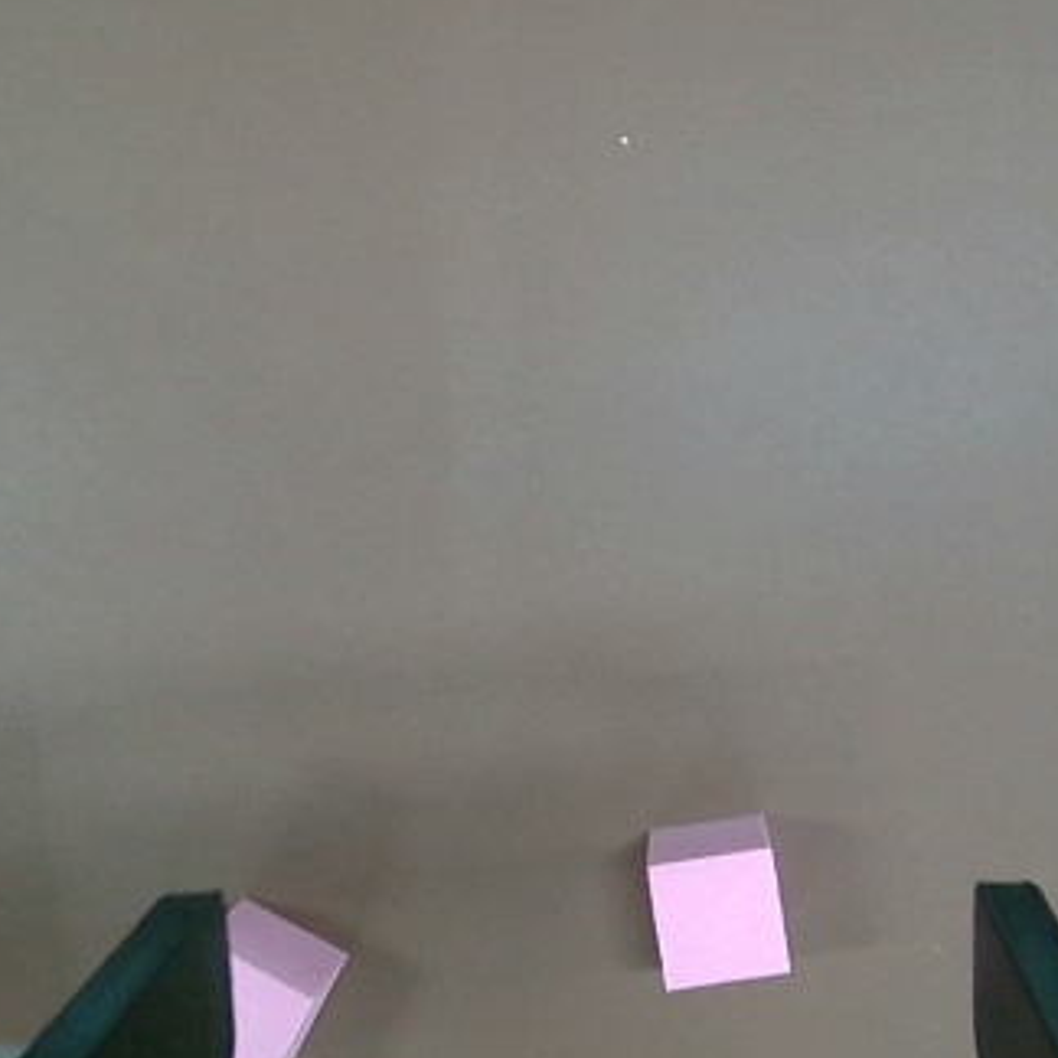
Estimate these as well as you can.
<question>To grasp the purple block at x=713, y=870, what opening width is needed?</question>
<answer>about 6.0 centimeters</answer>
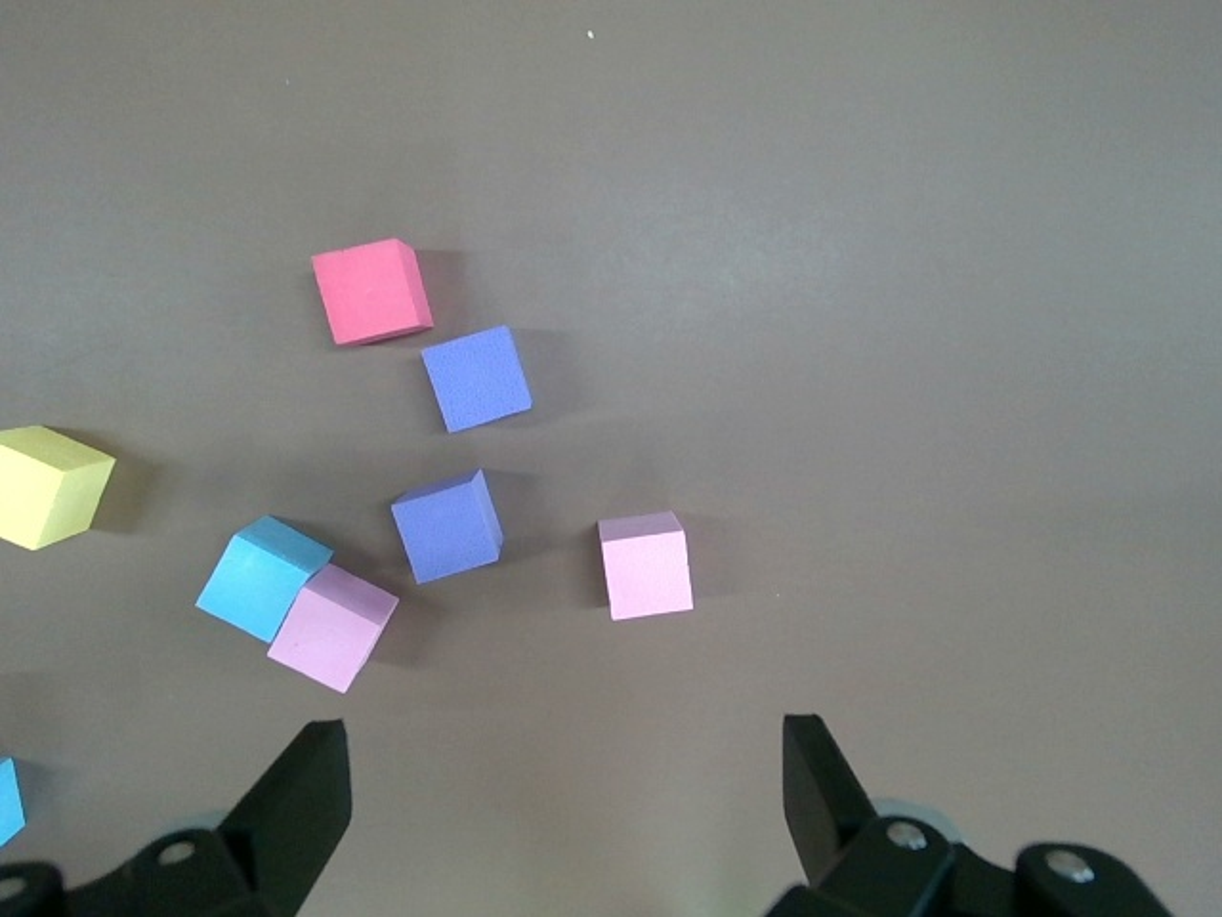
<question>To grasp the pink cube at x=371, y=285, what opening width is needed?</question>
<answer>about 6.5 centimeters</answer>
